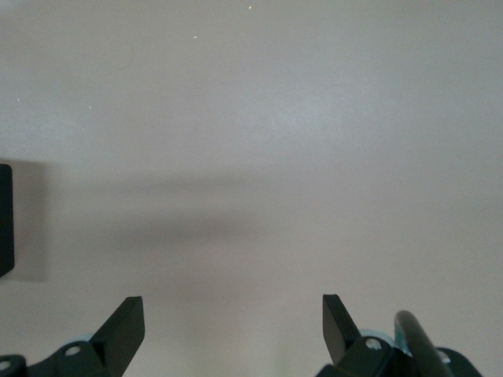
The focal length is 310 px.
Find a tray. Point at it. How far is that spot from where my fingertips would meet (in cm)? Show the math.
Where the fingertips would meet: at (233, 300), depth: about 16.4 cm
Tray: at (5, 220), depth: about 59.4 cm
Forward = object depth - fingertip depth = 59.4 - 16.4 = 43.0 cm
Right of the fingertips: about -47.9 cm
Down from the fingertips: about 0.1 cm
Straight-line distance = sqrt(forward^2 + right^2 + down^2) = sqrt(43.0^2 + (-47.9)^2 + 0.1^2) = 64.4 cm
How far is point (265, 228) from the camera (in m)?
0.619
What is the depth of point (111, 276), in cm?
63.8
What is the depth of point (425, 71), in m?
0.568
